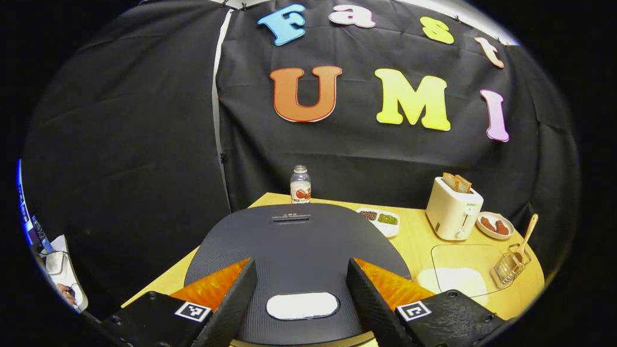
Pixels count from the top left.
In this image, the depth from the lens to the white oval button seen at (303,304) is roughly 0.10 meters.
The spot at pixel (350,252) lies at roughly 0.16 meters from the camera.
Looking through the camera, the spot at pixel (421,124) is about 0.65 meters away.
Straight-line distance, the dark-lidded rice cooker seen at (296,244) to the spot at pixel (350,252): 0.05 meters.
